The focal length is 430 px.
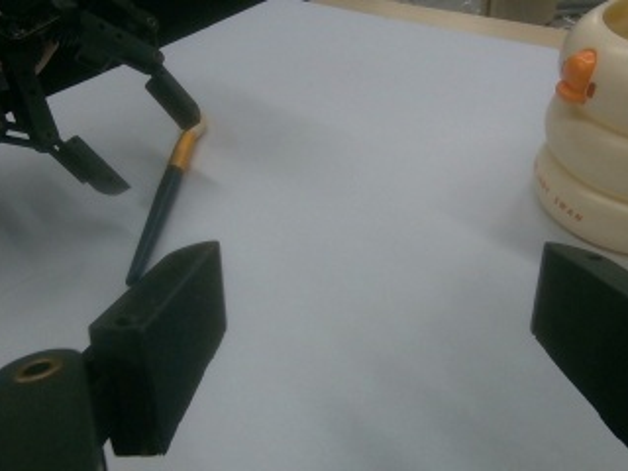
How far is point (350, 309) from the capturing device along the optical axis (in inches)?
8.45

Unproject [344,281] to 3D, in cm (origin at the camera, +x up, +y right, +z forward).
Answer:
(-2.5, 1.7, 22.8)

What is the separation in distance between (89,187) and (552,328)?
1.085 ft

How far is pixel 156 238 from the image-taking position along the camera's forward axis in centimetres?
27.2

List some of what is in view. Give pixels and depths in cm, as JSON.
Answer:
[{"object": "orange knob", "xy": [577, 75], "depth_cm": 17.1}, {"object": "brush", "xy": [157, 210], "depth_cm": 28.4}]

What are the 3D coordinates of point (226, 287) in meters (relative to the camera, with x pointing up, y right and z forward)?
(-0.029, -0.048, 0.240)

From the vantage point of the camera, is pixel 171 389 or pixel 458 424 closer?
pixel 171 389

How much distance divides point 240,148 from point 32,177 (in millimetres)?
170

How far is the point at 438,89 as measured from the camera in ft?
1.15

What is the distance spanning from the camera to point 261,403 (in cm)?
18.9

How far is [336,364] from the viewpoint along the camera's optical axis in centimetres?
19.5

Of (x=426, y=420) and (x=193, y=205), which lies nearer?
(x=426, y=420)

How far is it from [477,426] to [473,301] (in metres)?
0.06

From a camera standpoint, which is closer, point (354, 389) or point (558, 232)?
point (354, 389)

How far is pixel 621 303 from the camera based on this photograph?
0.234 ft

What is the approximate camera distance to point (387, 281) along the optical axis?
0.22 m

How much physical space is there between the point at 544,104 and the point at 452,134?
0.08 metres

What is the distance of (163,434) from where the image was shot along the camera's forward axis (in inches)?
2.80
